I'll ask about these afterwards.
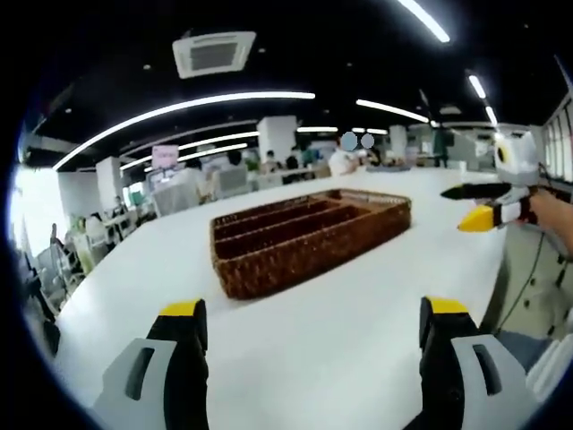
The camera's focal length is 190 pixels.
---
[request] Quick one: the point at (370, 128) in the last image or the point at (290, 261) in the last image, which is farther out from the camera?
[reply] the point at (370, 128) in the last image
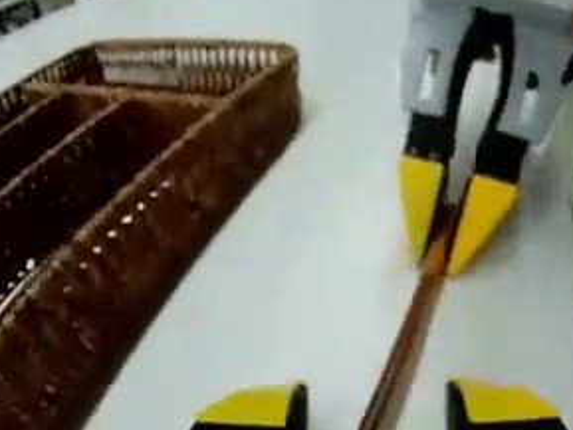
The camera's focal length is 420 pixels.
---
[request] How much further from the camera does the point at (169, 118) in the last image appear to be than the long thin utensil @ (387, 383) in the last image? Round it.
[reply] approx. 0.1 m
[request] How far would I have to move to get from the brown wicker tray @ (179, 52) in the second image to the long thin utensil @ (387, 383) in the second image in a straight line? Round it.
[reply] approx. 0.3 m
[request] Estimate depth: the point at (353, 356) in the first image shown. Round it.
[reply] approx. 0.1 m
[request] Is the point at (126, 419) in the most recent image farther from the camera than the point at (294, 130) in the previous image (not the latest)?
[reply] no
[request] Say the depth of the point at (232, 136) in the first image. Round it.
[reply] approx. 4.5 m
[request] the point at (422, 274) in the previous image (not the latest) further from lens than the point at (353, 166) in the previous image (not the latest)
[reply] no
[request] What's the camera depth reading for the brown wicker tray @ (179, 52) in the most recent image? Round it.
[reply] approx. 0.3 m
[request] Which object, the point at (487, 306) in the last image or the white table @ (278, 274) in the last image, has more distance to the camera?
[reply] the white table @ (278, 274) in the last image
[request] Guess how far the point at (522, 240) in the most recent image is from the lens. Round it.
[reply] approx. 0.2 m
